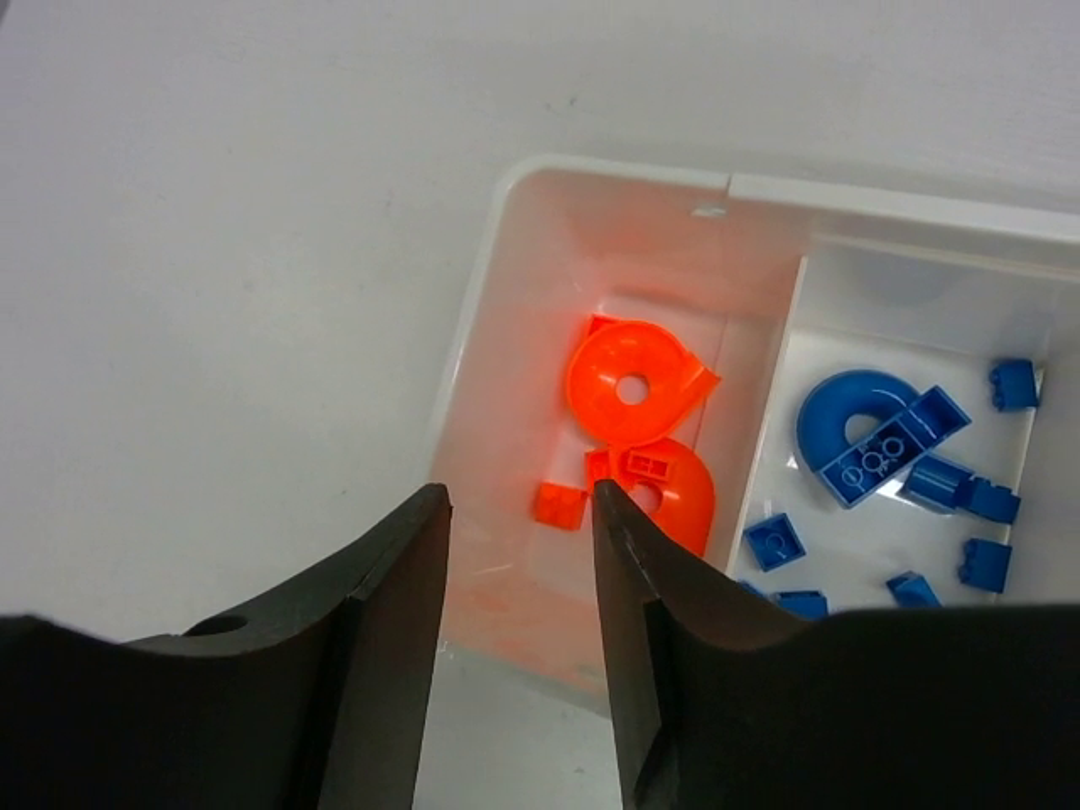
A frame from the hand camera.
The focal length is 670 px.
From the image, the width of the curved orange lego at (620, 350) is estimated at 1.8 inches.
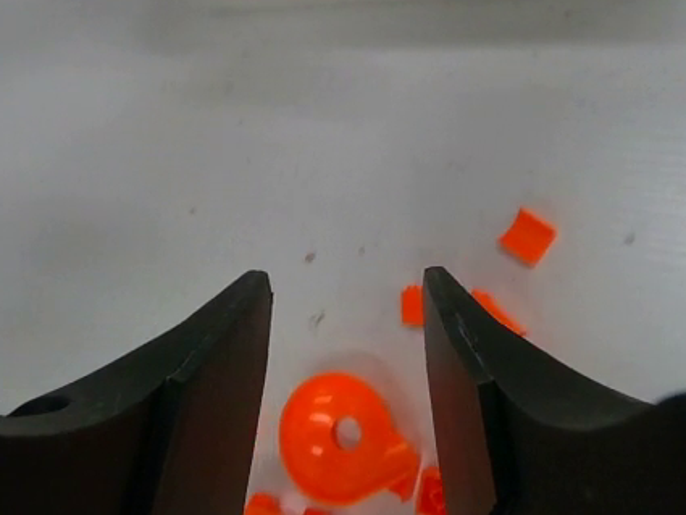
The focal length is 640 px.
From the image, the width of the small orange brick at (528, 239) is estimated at 0.6 inches.
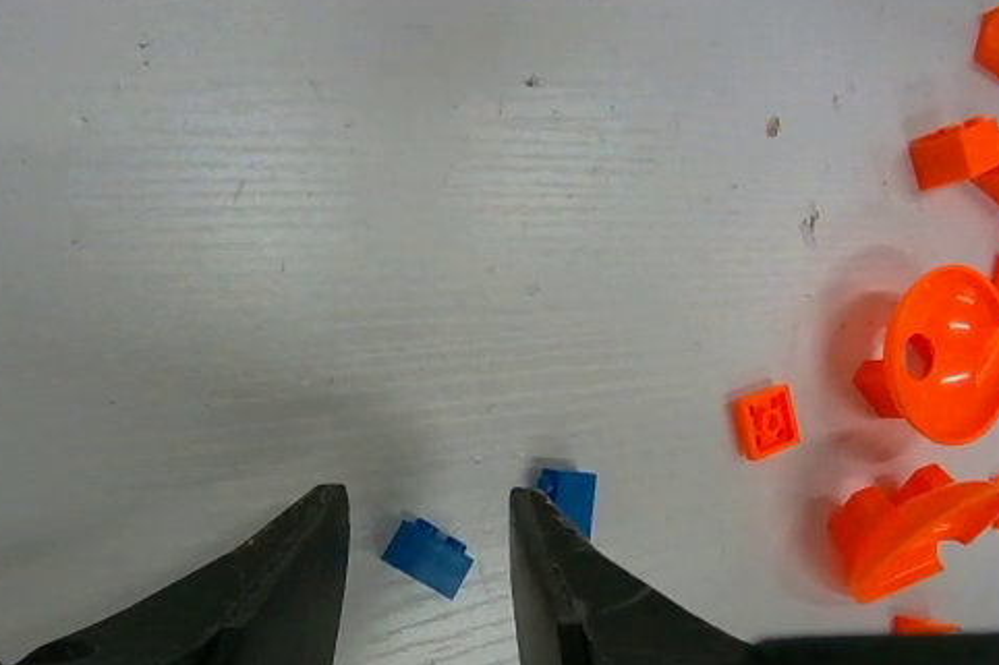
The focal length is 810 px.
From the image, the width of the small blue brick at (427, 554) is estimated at 0.4 inches.
